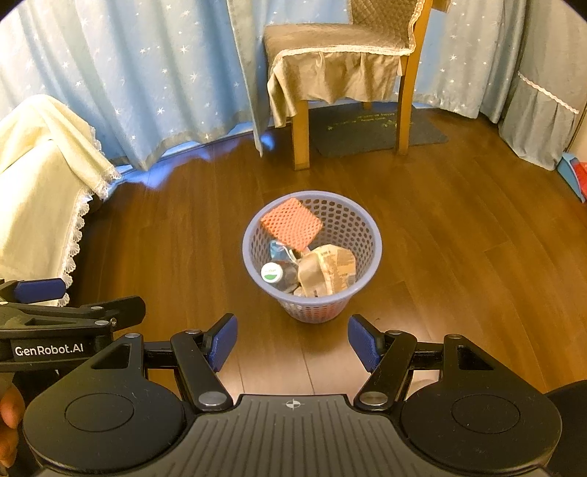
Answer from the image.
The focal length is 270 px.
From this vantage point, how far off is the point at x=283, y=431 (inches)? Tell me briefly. In this image, the depth of the point at x=283, y=431 is roughly 1.9 in.
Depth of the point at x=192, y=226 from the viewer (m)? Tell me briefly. Along the camera's viewing axis, the point at x=192, y=226 is 0.811 m out.
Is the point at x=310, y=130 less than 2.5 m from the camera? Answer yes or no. Yes.
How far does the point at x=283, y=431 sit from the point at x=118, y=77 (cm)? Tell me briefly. The point at x=118, y=77 and the point at x=283, y=431 are 103.3 cm apart.
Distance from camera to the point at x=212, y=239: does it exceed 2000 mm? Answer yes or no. No.
